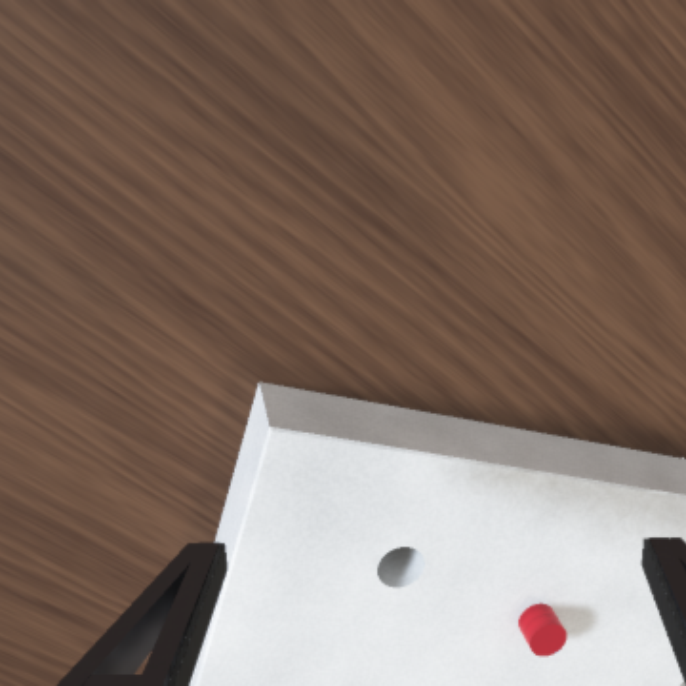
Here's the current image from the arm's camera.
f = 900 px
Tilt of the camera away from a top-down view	25°
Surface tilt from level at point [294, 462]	0°
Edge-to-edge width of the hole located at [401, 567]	0.009 m
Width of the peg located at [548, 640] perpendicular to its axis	0.008 m
